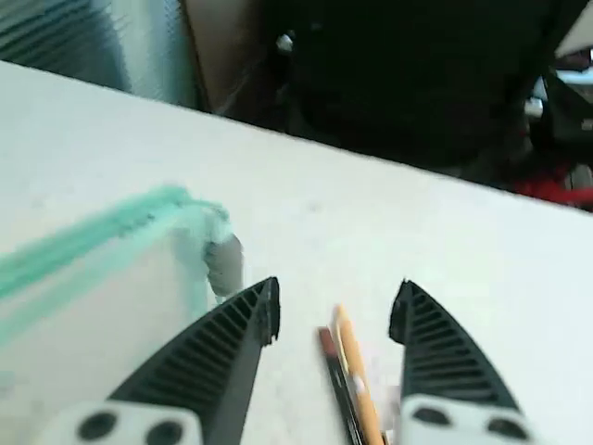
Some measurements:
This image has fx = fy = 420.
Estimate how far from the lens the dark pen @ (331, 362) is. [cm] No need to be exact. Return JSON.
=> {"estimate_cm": 33}
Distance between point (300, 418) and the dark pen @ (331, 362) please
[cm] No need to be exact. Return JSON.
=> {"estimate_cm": 5}
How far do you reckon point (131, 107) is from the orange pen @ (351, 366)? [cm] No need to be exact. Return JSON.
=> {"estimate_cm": 42}
